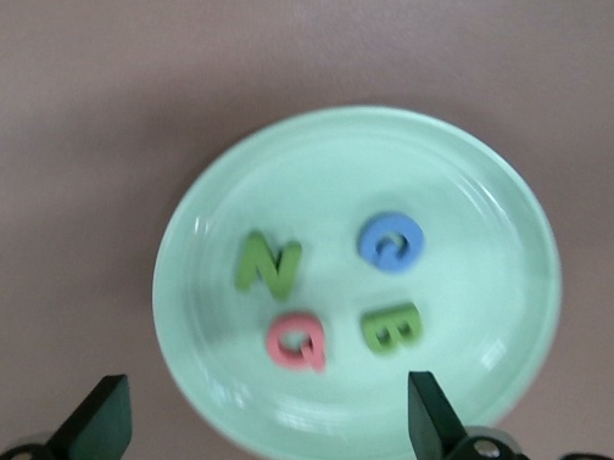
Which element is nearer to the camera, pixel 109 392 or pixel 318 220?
pixel 109 392

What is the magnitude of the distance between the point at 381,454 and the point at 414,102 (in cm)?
19.2

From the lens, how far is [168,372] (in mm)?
273

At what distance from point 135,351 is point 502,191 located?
213mm

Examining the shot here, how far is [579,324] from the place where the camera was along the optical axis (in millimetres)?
267

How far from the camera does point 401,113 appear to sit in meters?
0.203

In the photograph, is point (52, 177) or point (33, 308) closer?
point (52, 177)

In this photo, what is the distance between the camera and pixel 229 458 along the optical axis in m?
0.294

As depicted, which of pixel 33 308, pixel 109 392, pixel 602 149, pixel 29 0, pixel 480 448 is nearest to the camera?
pixel 480 448

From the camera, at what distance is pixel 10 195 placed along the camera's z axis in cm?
23.6

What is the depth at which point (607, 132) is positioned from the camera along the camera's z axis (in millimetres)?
231

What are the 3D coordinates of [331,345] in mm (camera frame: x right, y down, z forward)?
(14, 64, 265)

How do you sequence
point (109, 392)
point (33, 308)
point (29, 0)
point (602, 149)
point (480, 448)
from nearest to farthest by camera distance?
1. point (480, 448)
2. point (109, 392)
3. point (29, 0)
4. point (602, 149)
5. point (33, 308)

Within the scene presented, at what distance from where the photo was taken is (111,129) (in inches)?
8.91

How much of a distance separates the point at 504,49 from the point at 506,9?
0.018 metres

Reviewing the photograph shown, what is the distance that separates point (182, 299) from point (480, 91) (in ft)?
0.586

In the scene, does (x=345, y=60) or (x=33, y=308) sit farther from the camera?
(x=33, y=308)

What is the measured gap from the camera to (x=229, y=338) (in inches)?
10.18

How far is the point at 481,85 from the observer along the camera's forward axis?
22.2cm

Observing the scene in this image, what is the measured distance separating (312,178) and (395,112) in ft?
0.174

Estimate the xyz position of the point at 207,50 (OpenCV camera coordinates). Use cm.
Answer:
(-4.6, -8.4, 21.5)

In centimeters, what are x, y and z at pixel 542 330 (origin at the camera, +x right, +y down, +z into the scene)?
(11.7, 5.0, 23.8)

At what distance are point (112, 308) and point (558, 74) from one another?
25.7 cm
